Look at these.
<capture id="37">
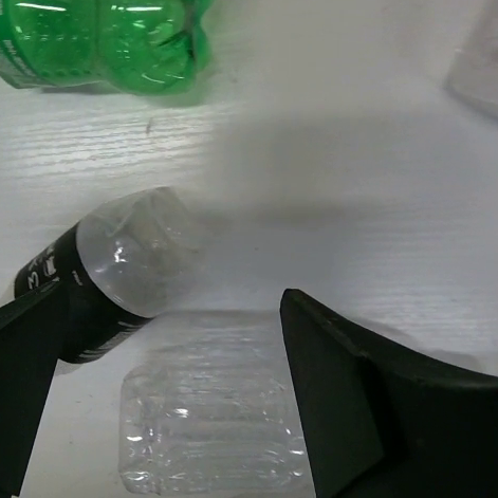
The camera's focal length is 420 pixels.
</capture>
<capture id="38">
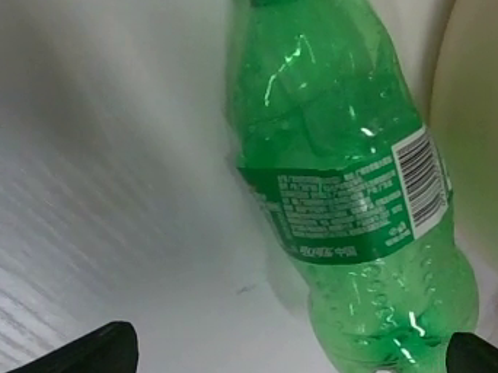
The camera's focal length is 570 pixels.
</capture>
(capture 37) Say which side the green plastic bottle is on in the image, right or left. left
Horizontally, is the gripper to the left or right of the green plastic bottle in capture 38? left
